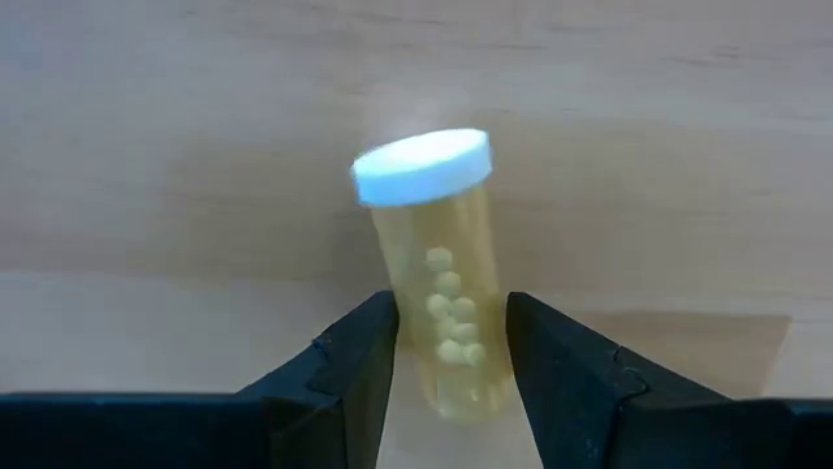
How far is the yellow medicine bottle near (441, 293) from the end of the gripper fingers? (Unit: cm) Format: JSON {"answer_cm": 1.4}
